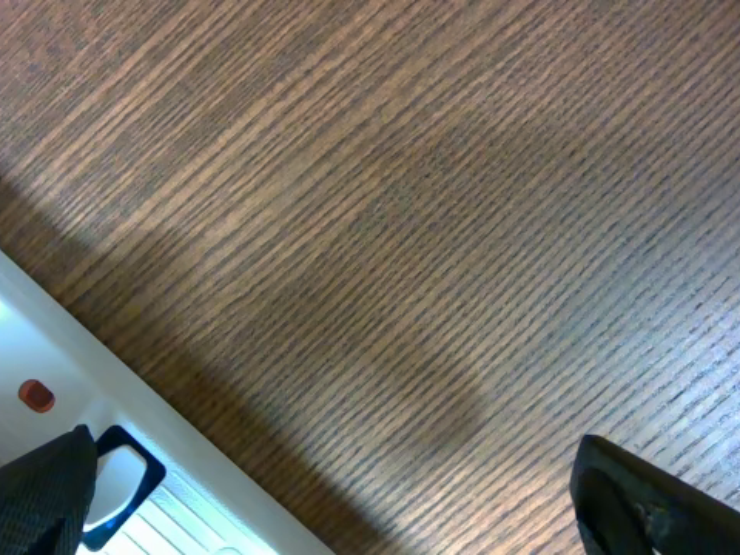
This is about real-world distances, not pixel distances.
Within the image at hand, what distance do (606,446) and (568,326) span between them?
0.113 feet

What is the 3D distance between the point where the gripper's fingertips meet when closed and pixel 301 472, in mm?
29

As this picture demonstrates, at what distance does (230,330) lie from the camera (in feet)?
0.39

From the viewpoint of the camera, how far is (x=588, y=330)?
118 mm

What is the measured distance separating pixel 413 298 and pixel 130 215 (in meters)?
0.07

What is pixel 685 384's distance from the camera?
11.9 cm

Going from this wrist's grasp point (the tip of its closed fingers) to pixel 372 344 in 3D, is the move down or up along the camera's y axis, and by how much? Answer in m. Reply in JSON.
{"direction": "up", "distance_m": 0.019}

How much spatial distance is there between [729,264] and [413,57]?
85 mm

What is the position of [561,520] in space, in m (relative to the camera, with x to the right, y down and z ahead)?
(0.045, 0.057, 0.120)

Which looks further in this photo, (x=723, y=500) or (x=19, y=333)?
(x=723, y=500)

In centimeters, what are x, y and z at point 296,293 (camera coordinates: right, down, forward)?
(-1.7, 0.4, 11.7)

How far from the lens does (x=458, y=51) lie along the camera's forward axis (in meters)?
0.12

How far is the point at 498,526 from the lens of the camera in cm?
12.0

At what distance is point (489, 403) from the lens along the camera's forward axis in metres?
0.12

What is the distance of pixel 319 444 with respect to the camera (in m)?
0.12

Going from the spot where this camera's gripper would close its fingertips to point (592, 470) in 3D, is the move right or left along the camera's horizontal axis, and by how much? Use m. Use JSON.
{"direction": "right", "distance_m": 0.047}

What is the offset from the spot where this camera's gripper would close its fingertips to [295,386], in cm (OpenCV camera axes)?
(-1.1, -0.9, 2.3)

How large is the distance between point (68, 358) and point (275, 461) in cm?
5.2

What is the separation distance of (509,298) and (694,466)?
0.188ft

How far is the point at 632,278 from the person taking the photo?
11.8 cm

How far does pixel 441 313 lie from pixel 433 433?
0.093ft

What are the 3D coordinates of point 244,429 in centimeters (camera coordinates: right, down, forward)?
(-3.0, 3.7, 11.8)

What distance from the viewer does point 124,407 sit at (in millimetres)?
102
